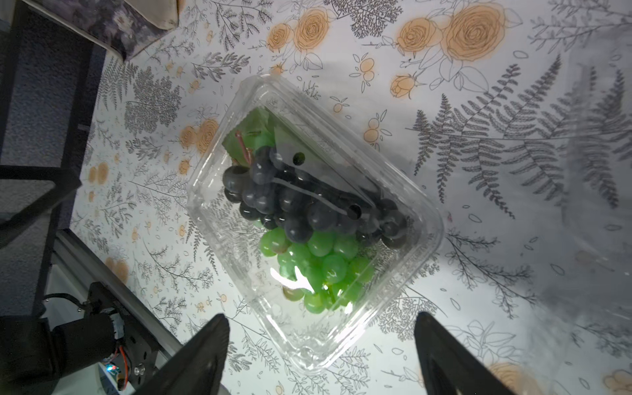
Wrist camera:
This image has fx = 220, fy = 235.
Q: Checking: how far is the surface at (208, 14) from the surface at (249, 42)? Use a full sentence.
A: The estimated distance from the surface at (249, 42) to the surface at (208, 14) is 9.8 centimeters.
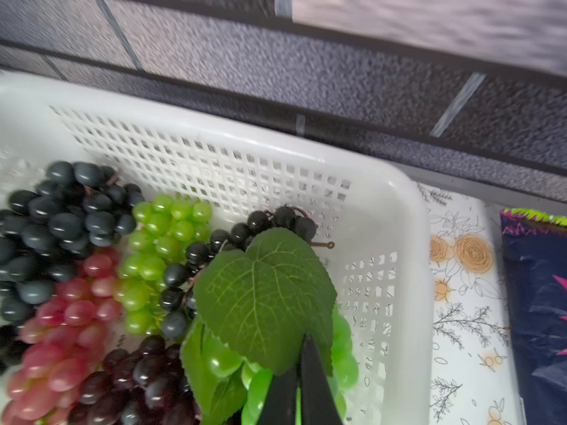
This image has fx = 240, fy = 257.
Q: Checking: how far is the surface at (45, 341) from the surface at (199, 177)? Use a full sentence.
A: The estimated distance from the surface at (199, 177) to the surface at (45, 341) is 15.6 centimeters.
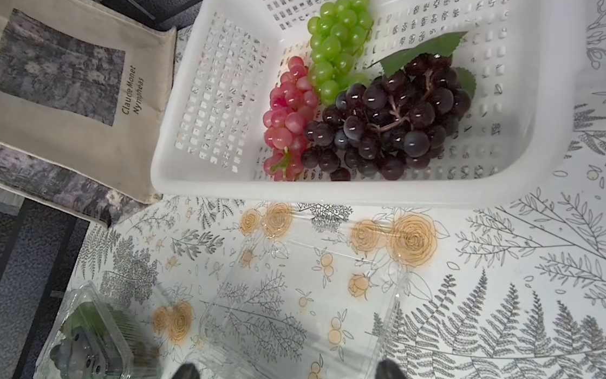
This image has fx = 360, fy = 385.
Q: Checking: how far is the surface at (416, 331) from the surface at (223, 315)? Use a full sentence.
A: The estimated distance from the surface at (223, 315) to the surface at (416, 331) is 20.8 centimeters.
